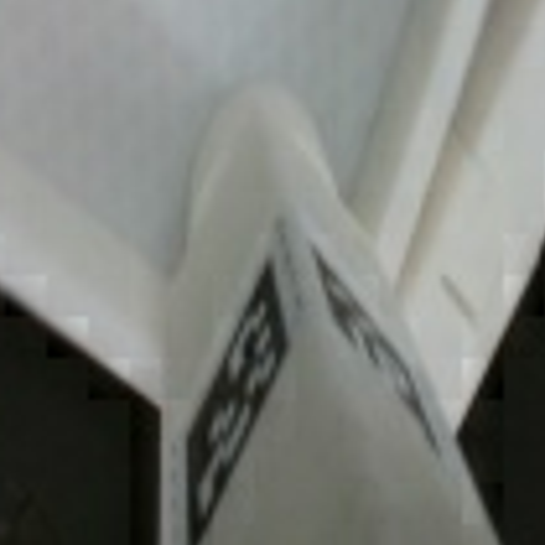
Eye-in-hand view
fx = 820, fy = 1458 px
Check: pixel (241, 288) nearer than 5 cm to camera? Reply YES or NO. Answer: NO
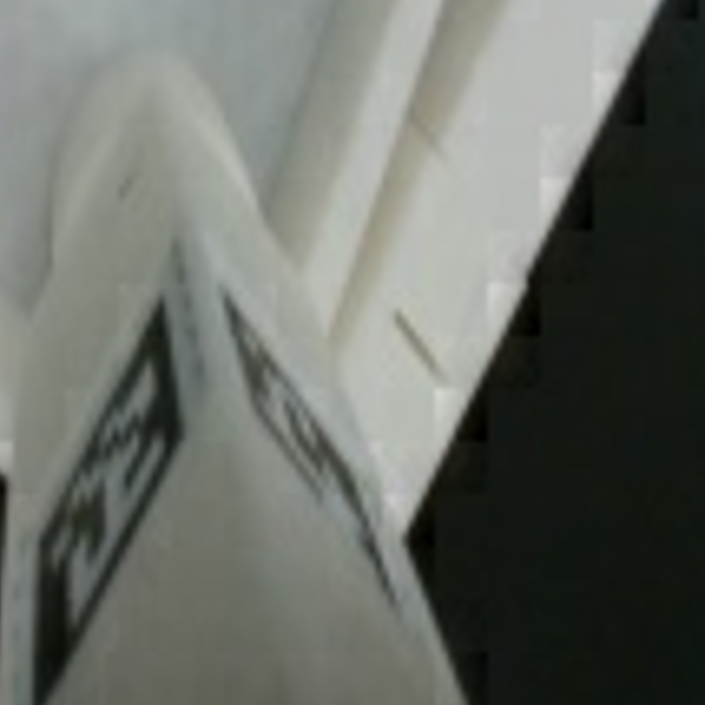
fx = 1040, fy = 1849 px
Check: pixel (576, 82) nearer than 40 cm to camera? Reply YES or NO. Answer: YES
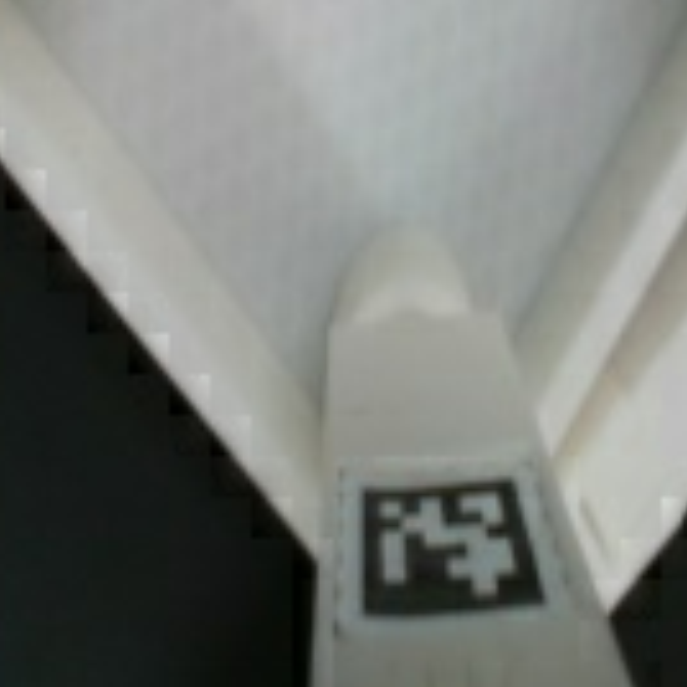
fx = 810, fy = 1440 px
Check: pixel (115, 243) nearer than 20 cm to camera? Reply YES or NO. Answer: YES
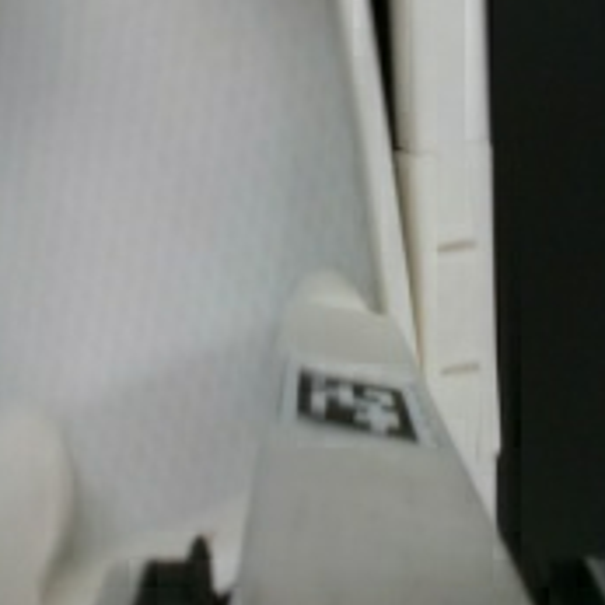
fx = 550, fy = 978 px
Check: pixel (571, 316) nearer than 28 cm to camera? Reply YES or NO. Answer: YES
